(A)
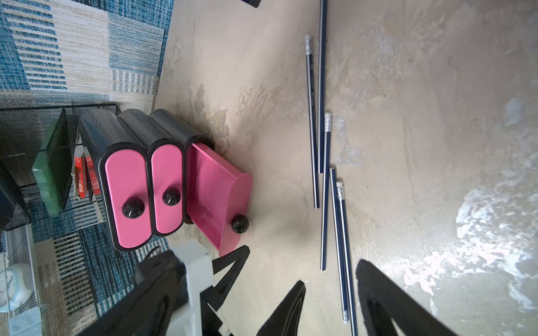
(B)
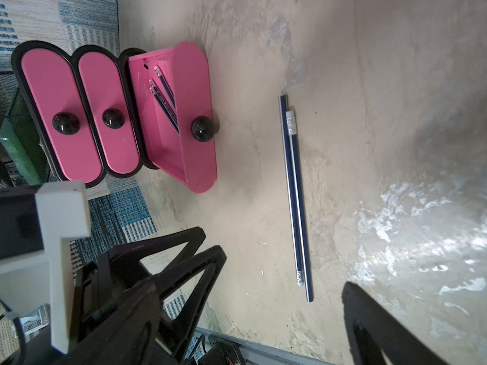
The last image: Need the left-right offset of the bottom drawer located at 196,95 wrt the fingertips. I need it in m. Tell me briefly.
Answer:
Roughly 0.070 metres to the left.
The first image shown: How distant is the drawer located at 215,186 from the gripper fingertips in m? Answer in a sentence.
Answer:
The fingertips are 0.318 metres from the drawer located at 215,186.
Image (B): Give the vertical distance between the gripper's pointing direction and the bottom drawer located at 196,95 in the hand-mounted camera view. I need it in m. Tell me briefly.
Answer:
Around 0.063 metres up, I think.
